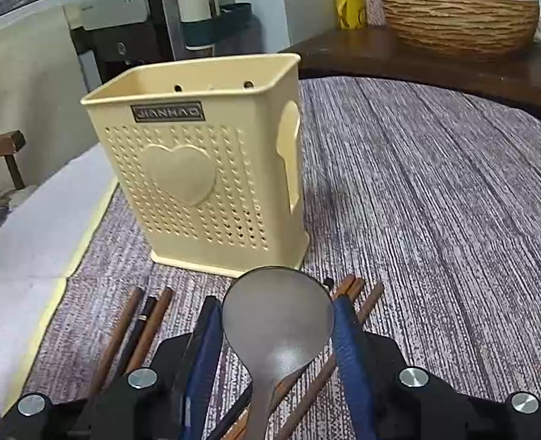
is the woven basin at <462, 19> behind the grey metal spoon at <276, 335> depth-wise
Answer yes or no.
yes

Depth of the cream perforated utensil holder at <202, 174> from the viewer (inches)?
9.4in

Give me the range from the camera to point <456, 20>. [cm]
59.3cm

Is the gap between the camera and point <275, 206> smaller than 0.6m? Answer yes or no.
yes

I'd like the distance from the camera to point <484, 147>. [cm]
39.7cm

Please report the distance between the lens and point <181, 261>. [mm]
316mm

